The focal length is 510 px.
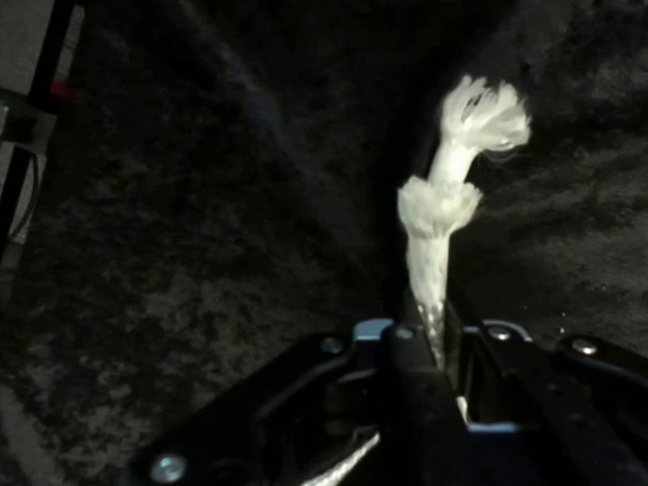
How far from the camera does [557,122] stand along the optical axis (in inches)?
6.74

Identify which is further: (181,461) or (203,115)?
(203,115)

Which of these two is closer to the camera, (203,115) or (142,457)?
(142,457)

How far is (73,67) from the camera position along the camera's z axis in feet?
0.618

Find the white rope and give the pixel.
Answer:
[429,265]

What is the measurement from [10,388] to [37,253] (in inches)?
2.38

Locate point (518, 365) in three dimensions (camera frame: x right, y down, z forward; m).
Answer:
(0.044, 0.028, 0.113)

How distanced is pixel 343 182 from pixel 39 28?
0.170 m

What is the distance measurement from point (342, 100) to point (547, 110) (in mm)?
70

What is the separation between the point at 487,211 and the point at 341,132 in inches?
2.32

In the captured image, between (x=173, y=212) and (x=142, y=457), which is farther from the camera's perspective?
(x=173, y=212)

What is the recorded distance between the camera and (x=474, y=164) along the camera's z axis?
0.177 meters

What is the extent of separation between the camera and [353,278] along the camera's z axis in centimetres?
19.1

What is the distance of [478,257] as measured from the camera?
18.3 cm

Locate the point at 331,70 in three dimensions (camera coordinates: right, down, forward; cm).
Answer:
(0.3, -6.0, 17.8)

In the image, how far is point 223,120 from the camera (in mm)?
185

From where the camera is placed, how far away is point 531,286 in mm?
183

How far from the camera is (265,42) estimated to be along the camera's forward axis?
7.04 inches
